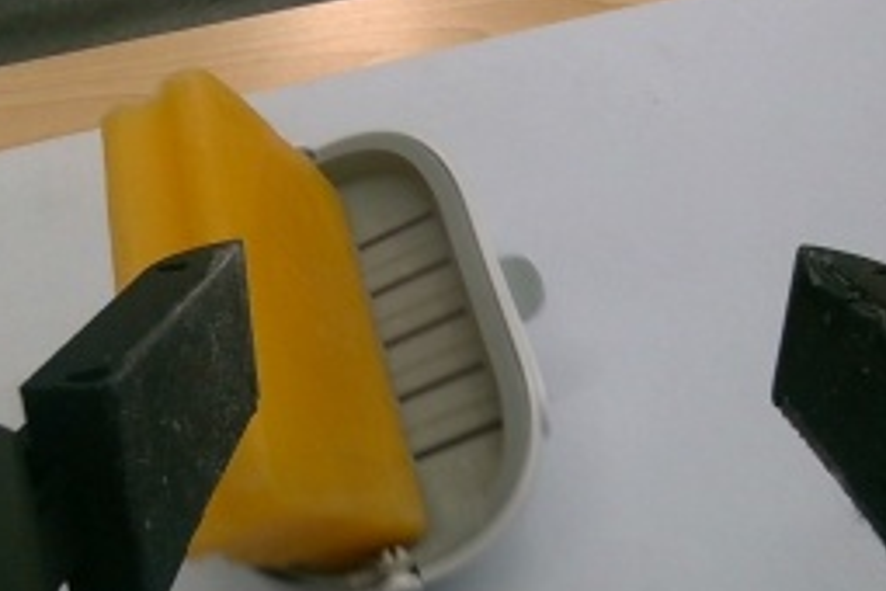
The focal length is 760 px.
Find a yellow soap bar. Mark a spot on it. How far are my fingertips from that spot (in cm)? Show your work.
Where the fingertips would meet: at (502, 277), depth ≈ 10.8 cm
Yellow soap bar: at (317, 498), depth ≈ 15.1 cm
Ahead = object depth - fingertip depth = 15.1 - 10.8 = 4.3 cm
Right of the fingertips ≈ -3.5 cm
Down from the fingertips ≈ 4.3 cm
Distance = sqrt(ahead^2 + right^2 + down^2) = sqrt(4.3^2 + (-3.5)^2 + 4.3^2) = 7.0 cm
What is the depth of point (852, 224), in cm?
29.0
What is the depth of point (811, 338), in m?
0.099
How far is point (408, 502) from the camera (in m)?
0.180
